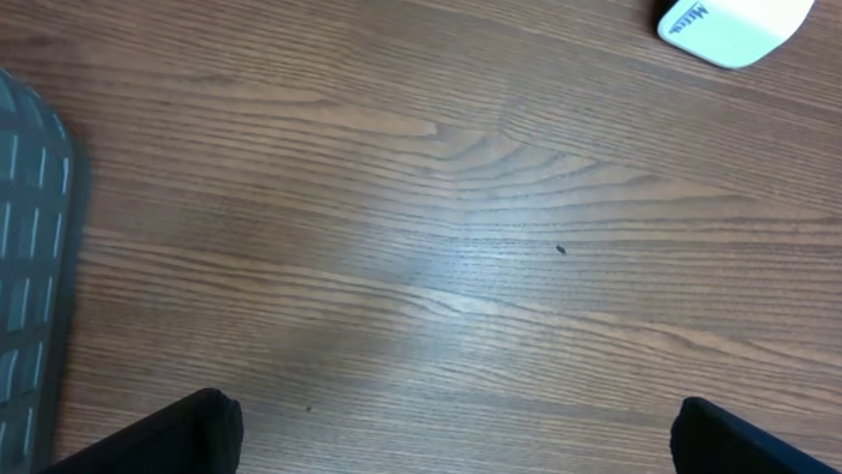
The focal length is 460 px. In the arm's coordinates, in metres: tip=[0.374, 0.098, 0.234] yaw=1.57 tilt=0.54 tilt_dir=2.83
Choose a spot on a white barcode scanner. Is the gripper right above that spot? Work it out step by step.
White barcode scanner: at (727, 30)
Spot straight below the gripper: (389, 318)
Offset right in the picture ≈ 0.247 m
Offset up in the picture ≈ 0.220 m
Picture right, in the arm's axes = (cos(yaw), sin(yaw)) = (cos(1.57), sin(1.57)) = (0.001, 1.000)
Picture up, in the arm's axes = (-sin(yaw), cos(yaw)) = (-1.000, 0.001)
Move = offset right × picture right + offset up × picture up = 0.247 × (0.001, 1.000) + 0.220 × (-1.000, 0.001) = (-0.220, 0.247) m
Target = tip + move = (0.374, 0.098) + (-0.220, 0.247) = (0.154, 0.345) m
Length of the move = √((-0.220)² + 0.247²) = 0.331 m
Lined up (within 0.02 m)? 0.331 ≥ 0.02, so no
